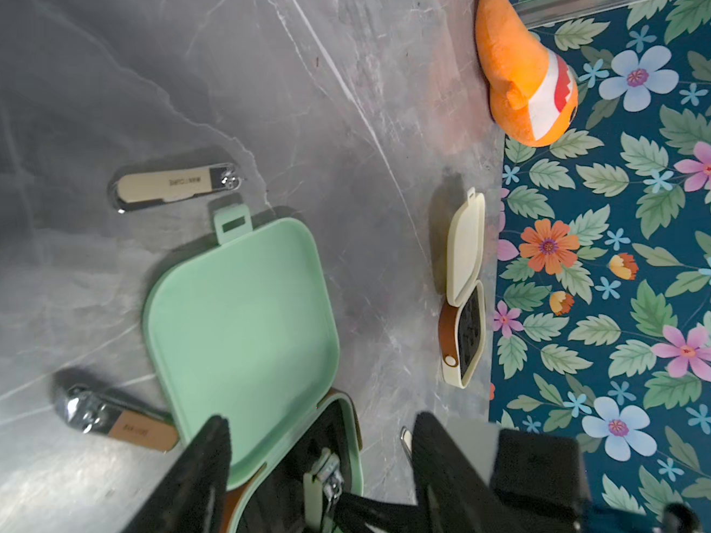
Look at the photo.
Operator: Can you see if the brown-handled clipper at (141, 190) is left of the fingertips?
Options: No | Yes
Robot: Yes
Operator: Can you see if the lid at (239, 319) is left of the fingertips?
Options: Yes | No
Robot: Yes
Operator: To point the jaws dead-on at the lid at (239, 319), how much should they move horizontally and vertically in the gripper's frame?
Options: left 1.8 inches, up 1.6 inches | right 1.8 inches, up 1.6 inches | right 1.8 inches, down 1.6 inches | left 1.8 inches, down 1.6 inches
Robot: left 1.8 inches, down 1.6 inches
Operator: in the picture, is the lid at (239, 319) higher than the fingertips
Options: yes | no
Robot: yes
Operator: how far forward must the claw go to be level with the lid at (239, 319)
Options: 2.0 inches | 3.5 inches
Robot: 3.5 inches
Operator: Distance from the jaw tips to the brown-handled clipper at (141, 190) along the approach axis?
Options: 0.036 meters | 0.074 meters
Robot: 0.074 meters
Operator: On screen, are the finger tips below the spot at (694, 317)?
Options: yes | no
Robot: yes
